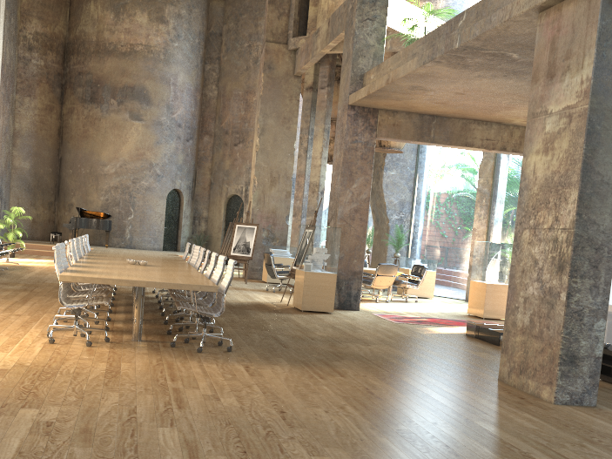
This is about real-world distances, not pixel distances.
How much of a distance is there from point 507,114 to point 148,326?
791cm

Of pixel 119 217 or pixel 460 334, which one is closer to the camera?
pixel 460 334

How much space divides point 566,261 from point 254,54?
22398mm

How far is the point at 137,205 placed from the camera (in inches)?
1059

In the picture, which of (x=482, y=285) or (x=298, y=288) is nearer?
(x=298, y=288)

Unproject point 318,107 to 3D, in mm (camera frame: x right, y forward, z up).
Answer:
(316, 20872, 3242)

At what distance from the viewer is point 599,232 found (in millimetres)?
7185

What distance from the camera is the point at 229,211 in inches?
1127

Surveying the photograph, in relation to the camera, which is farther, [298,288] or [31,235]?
[31,235]

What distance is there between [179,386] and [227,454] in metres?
1.92

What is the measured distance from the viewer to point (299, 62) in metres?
20.9

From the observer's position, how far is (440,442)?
534 centimetres

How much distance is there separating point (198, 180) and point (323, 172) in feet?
31.5

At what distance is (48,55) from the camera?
27.0 metres

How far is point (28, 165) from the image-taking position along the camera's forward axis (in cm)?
2655

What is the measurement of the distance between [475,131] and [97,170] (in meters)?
15.7

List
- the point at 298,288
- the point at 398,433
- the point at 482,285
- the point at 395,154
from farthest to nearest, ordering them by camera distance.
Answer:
the point at 395,154 → the point at 482,285 → the point at 298,288 → the point at 398,433

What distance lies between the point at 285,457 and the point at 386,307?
11495 millimetres

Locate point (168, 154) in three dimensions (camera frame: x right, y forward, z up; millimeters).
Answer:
(-4917, 27453, 2655)

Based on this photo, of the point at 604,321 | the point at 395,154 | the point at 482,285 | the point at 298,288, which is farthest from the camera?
the point at 395,154

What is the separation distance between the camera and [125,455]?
434 centimetres

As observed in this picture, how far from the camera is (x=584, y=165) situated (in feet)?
23.4

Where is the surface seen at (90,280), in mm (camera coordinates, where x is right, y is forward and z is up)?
(-2179, 7627, -518)
